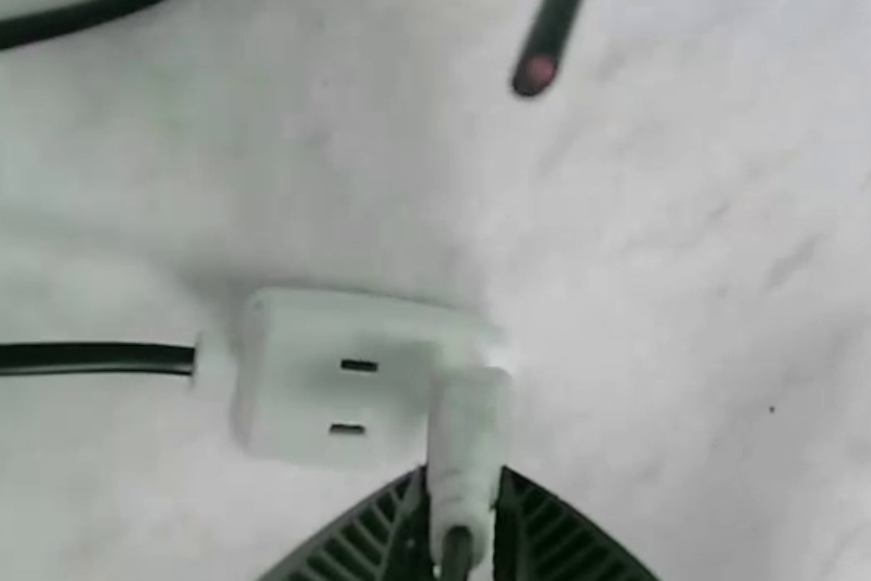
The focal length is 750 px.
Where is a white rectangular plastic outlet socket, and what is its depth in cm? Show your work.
Position in the image: (338, 365)
Edges: (360, 465), (375, 296)
Size in pixels = √((375 − 360)² + (465 − 296)²) = 170 px
Physical size ≈ 3.8 cm
Depth = focal length × physical size ÷ size in pixels = 750 × 3.8 ÷ 170 = 16.8 cm
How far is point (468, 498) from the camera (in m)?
0.113
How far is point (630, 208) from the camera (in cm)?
16.3
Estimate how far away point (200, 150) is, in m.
0.141
